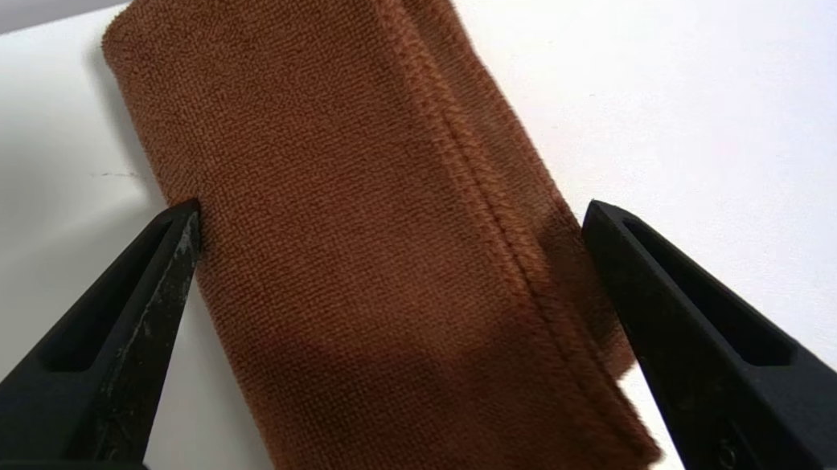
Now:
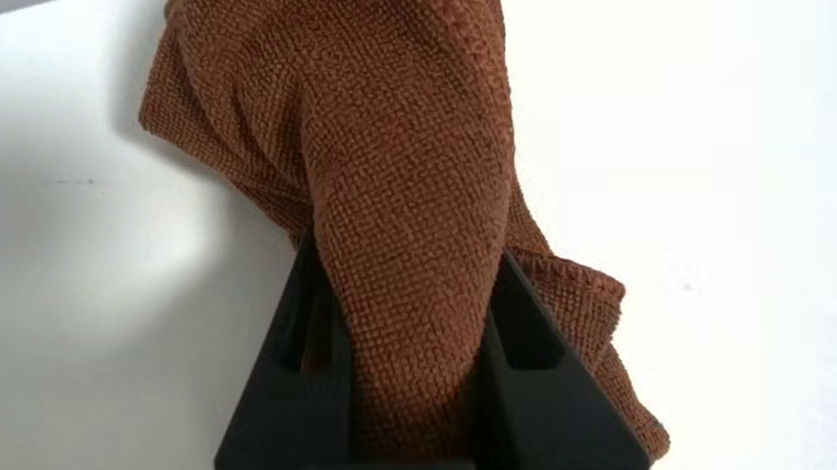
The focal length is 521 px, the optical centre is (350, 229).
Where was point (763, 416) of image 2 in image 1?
hidden
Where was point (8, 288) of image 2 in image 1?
[73, 271]
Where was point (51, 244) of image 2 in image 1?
[111, 234]
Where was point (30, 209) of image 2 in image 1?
[93, 202]
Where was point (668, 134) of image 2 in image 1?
[662, 155]
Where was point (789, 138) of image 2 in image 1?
[773, 163]
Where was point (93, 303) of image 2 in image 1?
hidden
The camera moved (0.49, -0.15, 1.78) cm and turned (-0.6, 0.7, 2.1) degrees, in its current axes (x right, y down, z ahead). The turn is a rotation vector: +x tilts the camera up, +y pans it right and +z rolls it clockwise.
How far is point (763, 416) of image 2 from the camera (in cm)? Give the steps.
Match in image 1: hidden, so can't triangulate
Depth ≈ 14.6 cm
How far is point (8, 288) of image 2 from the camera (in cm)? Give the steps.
Match in image 1: (73, 271)
Lens distortion: small
Corrected for the turn = (73, 271) rotated by (0.6, -0.7, -2.1) degrees = (67, 276)
Disparity in x = 67 − 8 = 59 px
Pixels from centre = 67 − 350 = -283 px
Depth = (focal length × move right − pixels from centre × move ahead) ÷ disparity = (521 × 0.49 − (-283) × 1.78) ÷ 59 = (255.29 − (-503.74)) ÷ 59 = 759.03 ÷ 59 = 12.9 cm
